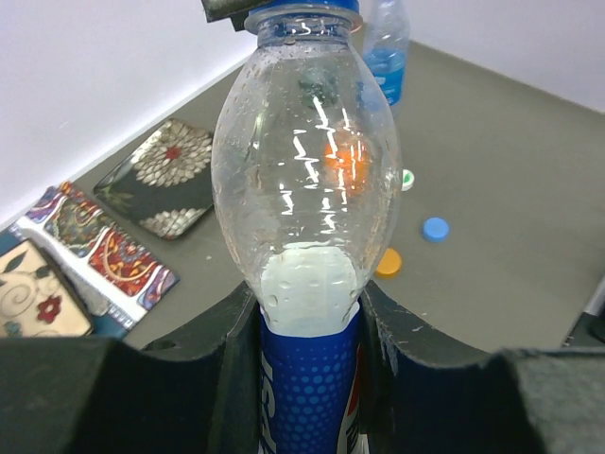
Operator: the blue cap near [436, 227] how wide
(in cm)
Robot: 3.5 cm
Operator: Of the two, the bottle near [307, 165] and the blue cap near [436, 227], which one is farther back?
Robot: Probably the blue cap.
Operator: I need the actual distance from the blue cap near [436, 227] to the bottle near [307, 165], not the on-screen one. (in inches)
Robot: My estimate is 17.5 in.
